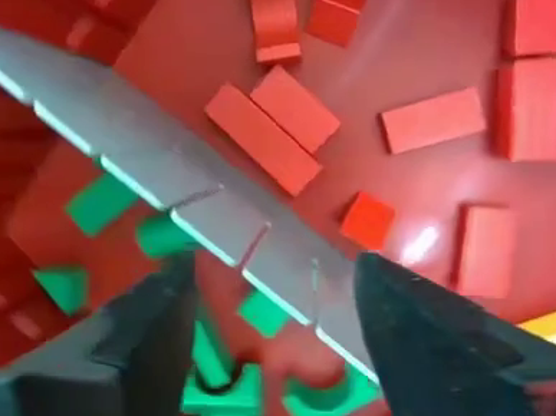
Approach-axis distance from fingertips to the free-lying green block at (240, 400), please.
0.158 meters ahead.

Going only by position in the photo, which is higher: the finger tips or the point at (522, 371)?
The finger tips are higher in the photo.

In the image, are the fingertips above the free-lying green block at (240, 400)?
Yes.

